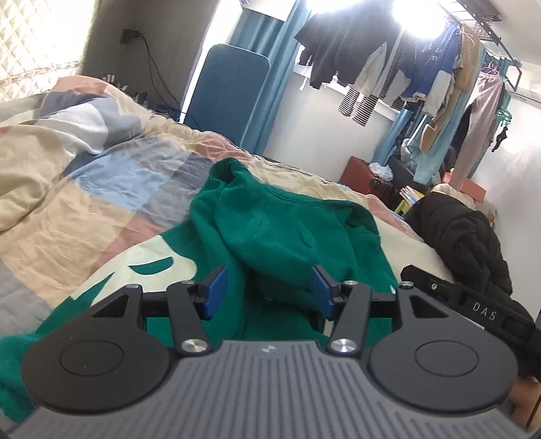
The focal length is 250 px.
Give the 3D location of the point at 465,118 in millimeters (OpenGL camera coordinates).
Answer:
(1517, 756, -1432)

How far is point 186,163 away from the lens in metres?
0.691

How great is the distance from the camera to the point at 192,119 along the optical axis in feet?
4.380

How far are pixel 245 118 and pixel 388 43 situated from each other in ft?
3.664

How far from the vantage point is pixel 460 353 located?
47mm

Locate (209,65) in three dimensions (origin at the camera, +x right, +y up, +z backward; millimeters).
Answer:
(-338, 837, -1211)

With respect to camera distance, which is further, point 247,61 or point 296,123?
point 296,123

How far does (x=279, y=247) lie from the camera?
0.371m

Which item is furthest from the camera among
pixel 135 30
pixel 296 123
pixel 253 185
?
pixel 296 123

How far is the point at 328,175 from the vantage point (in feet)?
8.146

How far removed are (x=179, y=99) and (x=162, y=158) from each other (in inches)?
33.59

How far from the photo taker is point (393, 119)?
2152 mm

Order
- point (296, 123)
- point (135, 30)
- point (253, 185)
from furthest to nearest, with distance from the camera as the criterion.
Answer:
point (296, 123) > point (135, 30) > point (253, 185)

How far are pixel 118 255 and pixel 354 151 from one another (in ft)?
7.846

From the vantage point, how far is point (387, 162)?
2214 mm

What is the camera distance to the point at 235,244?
36.3cm

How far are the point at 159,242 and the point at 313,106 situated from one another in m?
2.107

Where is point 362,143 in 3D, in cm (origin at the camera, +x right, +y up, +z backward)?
(90.5, 70.3, -231.7)

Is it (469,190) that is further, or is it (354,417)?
(469,190)

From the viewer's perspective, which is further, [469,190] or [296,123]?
[296,123]

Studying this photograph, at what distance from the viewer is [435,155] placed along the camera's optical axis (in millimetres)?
1442

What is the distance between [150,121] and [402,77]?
1575 mm

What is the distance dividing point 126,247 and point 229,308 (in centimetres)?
22.5
